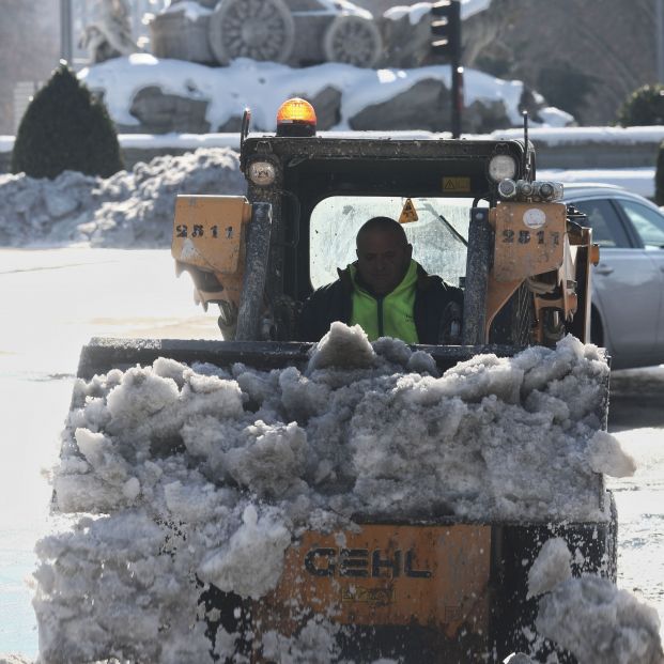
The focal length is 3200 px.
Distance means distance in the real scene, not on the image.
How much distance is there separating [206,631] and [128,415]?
60 centimetres

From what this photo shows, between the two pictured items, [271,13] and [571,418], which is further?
[271,13]

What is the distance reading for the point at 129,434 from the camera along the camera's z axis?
27.7 feet

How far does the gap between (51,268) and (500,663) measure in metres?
34.6

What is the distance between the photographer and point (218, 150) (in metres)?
57.3

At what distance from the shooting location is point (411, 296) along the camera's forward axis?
12.2 meters

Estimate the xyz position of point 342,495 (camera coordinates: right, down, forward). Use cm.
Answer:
(3, 42, 816)

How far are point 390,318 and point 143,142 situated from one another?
5981 centimetres

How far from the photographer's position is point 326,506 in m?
8.16

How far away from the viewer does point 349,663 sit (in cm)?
845

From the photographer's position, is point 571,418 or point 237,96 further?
point 237,96

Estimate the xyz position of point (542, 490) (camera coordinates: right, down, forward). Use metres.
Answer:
(0.53, 0.40, 8.00)

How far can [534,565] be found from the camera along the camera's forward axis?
8289 millimetres

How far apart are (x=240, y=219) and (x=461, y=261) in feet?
6.23

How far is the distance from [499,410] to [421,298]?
3.97m

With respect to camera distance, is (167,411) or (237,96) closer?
(167,411)

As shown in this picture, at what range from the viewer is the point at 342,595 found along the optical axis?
8.45 meters

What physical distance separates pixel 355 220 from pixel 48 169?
4653cm

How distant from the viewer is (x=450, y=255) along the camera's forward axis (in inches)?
527

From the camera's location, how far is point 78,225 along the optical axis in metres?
55.9

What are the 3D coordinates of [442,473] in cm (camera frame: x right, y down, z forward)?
(28, 36, 812)
